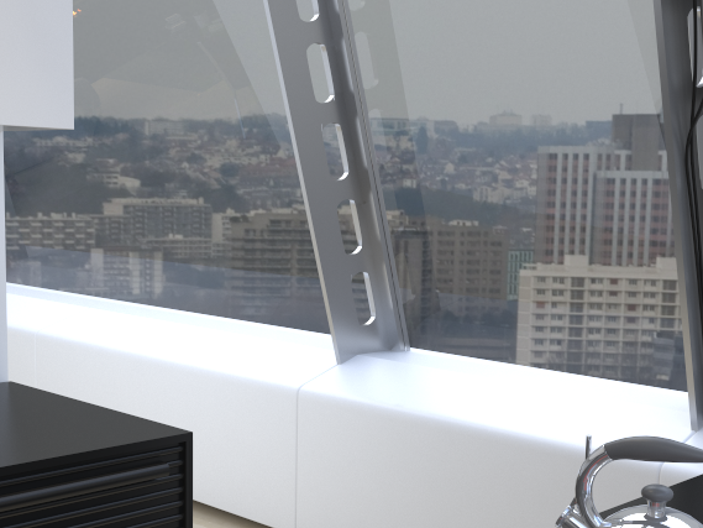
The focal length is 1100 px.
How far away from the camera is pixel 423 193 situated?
410cm

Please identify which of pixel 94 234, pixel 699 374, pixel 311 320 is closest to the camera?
pixel 699 374

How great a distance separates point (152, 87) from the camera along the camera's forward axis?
5.08 meters

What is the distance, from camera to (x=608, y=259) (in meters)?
3.61

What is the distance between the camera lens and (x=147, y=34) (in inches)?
196

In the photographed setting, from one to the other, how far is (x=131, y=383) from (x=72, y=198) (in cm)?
140

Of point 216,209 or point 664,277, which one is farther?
point 216,209

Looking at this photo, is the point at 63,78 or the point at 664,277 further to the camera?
the point at 664,277

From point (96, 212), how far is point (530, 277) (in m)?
2.75

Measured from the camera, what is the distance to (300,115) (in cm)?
405

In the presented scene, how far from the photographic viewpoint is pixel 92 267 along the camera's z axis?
6.00m

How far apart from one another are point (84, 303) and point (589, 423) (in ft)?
11.0

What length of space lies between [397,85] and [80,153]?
2277mm

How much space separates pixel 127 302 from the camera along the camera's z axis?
19.2ft

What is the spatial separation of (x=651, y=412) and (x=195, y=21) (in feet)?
8.38

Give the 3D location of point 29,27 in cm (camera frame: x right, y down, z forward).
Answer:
(-74, -54, 261)

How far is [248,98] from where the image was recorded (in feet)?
15.2

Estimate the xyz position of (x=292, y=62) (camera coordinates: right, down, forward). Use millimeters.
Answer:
(-211, -722, 4004)

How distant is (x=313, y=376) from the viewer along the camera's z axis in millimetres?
4221

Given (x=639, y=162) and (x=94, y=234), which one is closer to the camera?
(x=639, y=162)

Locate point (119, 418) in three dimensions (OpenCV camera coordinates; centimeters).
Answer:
(-54, 36, 255)

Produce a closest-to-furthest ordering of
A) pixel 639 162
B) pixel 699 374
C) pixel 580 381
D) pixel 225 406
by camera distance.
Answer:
pixel 699 374
pixel 639 162
pixel 580 381
pixel 225 406

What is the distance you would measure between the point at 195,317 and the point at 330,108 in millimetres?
1679
